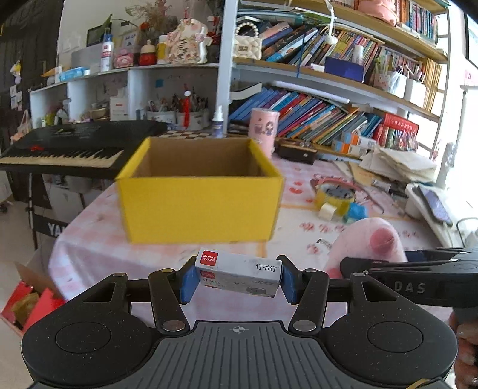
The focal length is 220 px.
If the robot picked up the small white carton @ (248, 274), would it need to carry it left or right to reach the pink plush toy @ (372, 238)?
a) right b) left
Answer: a
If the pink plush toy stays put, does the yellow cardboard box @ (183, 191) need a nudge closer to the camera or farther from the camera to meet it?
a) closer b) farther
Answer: a
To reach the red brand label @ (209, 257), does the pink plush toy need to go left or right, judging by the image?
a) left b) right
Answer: a
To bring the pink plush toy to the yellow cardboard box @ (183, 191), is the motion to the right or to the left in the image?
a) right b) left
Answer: b
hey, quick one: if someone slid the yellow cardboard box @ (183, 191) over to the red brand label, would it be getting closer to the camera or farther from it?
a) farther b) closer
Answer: b
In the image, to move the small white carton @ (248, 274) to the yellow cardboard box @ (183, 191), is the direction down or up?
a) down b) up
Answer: b
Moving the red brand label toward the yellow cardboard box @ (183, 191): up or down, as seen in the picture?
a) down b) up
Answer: b
